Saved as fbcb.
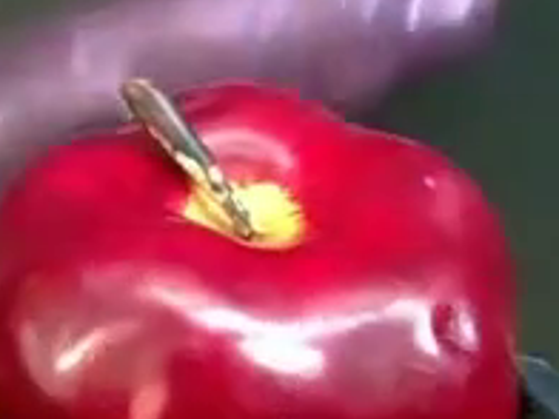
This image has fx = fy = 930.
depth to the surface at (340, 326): 8.6 cm
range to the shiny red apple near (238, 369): 8.4 cm
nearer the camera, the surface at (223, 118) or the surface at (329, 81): the surface at (223, 118)
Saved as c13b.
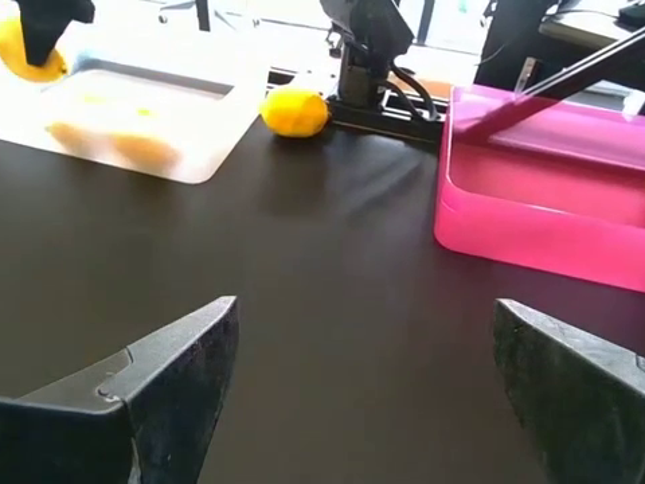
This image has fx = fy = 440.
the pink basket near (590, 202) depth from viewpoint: 43.0 cm
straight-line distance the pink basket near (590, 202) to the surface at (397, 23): 26.4 cm
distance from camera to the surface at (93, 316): 29.3 cm
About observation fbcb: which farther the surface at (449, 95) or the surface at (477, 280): the surface at (449, 95)
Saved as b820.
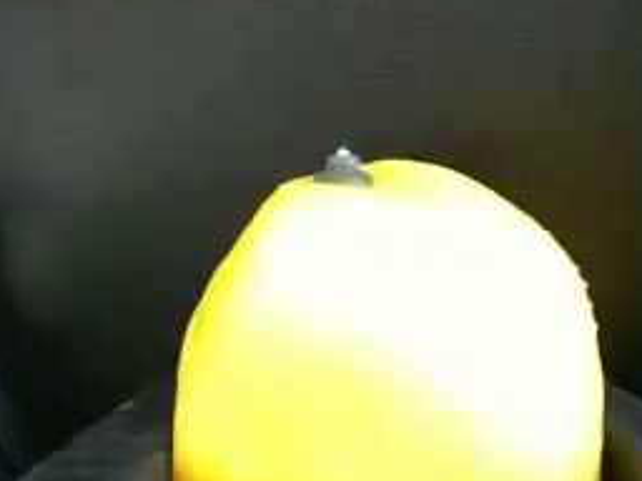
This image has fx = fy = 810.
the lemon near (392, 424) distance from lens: 7.7 cm
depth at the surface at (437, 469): 7.7 cm
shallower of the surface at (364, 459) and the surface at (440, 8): the surface at (364, 459)
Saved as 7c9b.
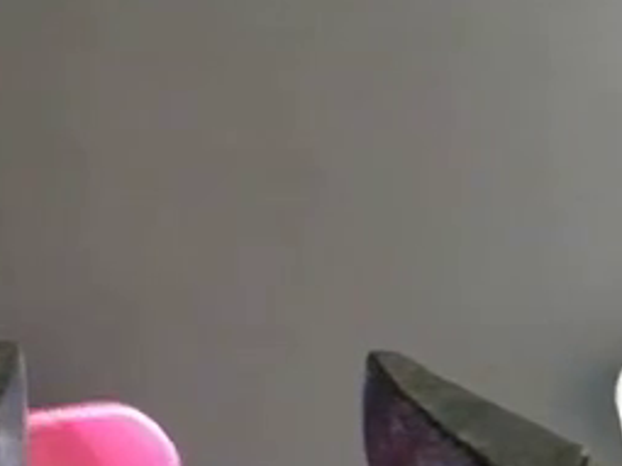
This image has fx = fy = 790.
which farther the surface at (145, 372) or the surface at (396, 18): the surface at (396, 18)
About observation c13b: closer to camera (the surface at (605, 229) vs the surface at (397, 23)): the surface at (605, 229)
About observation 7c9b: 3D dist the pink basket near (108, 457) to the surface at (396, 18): 20.4 cm
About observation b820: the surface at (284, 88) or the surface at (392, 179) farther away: the surface at (284, 88)
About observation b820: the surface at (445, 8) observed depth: 10.3 cm
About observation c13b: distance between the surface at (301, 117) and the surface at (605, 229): 28.9 cm
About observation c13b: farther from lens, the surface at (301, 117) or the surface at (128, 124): the surface at (301, 117)
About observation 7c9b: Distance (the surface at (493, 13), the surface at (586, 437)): 17.5 cm
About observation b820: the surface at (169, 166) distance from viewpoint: 12.6 cm
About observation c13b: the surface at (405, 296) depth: 32.8 cm
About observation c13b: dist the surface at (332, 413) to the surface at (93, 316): 17.3 cm
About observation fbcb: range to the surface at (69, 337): 8.6 cm
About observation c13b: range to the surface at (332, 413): 25.8 cm
